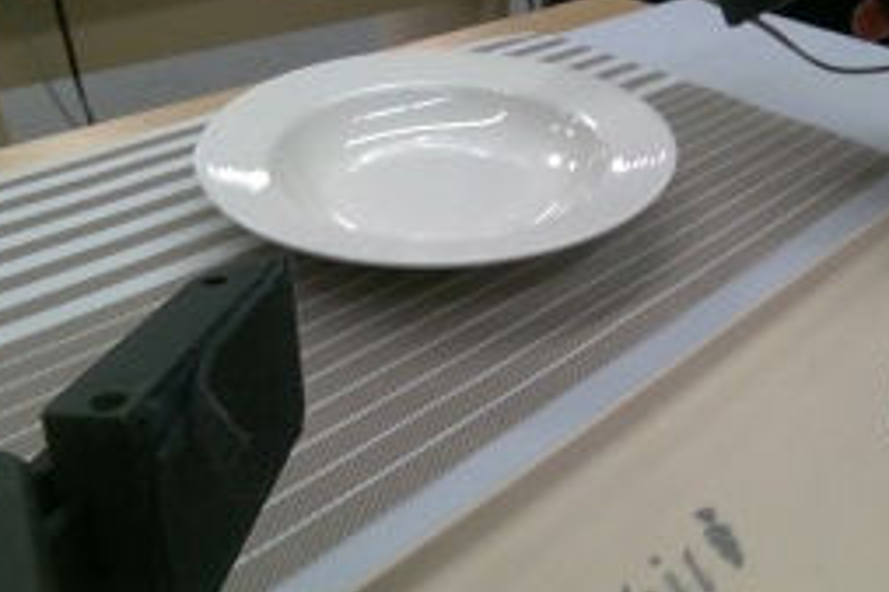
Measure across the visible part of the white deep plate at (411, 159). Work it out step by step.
True size ≈ 20.4 cm
Edges: (197, 159), (673, 159)
Apparent size = 673 - 197 = 476 px
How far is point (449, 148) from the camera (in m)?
0.397
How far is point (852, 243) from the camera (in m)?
0.325
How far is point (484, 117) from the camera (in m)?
0.412
